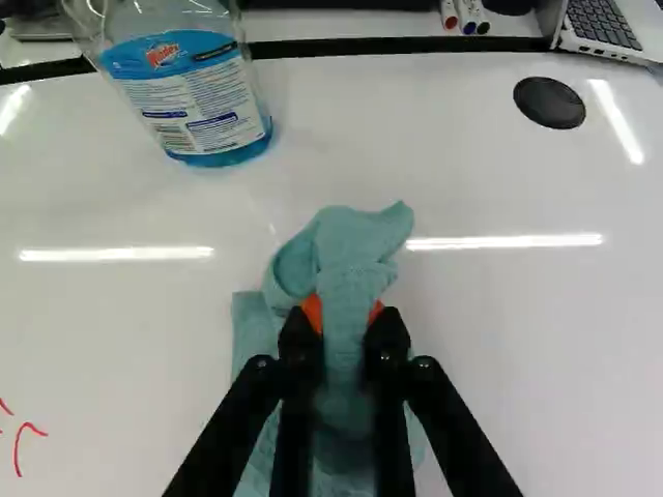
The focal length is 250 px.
(1) please estimate depth for the green towel @ [352, 259]
1: 33.2cm
2: 15.3cm
Solution: 2: 15.3cm
(2) please estimate depth for the black round cap @ [548, 103]
1: 29.8cm
2: 14.4cm
Solution: 1: 29.8cm
(3) please estimate depth for point [383, 363]
1: 12.0cm
2: 5.3cm
3: 18.0cm
4: 8.0cm
Solution: 1: 12.0cm
(4) please estimate depth for point [120, 379]
1: 18.7cm
2: 8.7cm
Solution: 1: 18.7cm
(5) please estimate depth for point [179, 147]
1: 47.3cm
2: 23.0cm
Solution: 2: 23.0cm
(6) please estimate depth for point [508, 214]
1: 24.6cm
2: 43.9cm
Solution: 1: 24.6cm
